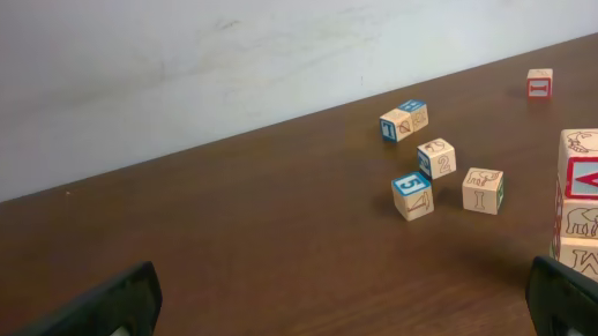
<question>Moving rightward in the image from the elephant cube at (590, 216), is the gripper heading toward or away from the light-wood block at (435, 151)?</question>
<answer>Away from.</answer>
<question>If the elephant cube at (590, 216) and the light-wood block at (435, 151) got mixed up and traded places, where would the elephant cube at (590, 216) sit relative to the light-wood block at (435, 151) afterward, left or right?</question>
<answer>Left.</answer>
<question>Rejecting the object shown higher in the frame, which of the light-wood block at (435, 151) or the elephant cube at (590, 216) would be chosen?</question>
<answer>The elephant cube.</answer>
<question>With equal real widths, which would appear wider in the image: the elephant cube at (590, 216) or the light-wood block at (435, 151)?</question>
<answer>The elephant cube.</answer>
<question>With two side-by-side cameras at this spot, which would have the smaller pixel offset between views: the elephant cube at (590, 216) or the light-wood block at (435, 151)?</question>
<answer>The light-wood block.</answer>
